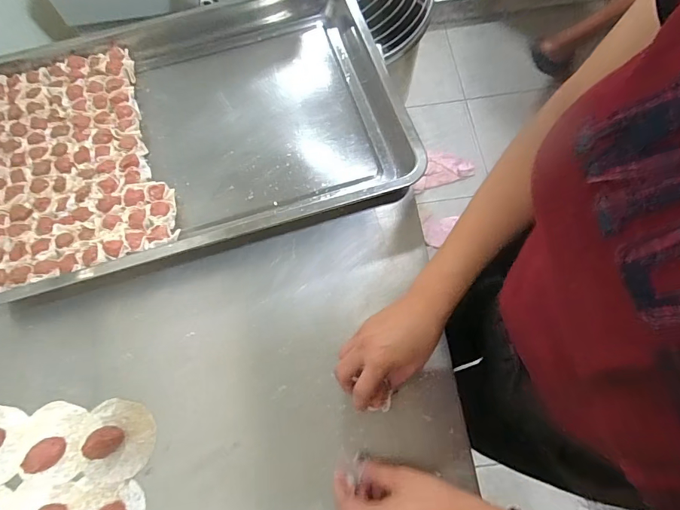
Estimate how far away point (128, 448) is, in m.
0.446
